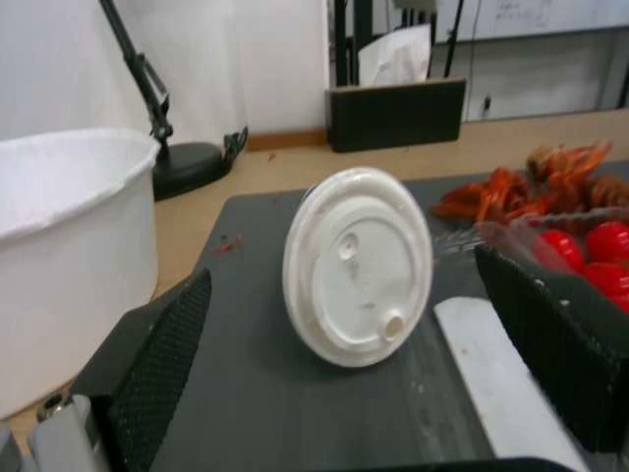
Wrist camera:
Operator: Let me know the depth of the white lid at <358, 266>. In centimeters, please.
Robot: 17.6cm from the camera.
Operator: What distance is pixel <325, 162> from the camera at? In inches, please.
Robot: 20.5in.
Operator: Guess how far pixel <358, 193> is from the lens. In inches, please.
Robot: That's 7.0in.
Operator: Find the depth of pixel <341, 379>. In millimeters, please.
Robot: 192mm from the camera.
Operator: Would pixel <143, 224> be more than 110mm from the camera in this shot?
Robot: yes
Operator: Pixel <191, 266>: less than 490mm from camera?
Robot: yes
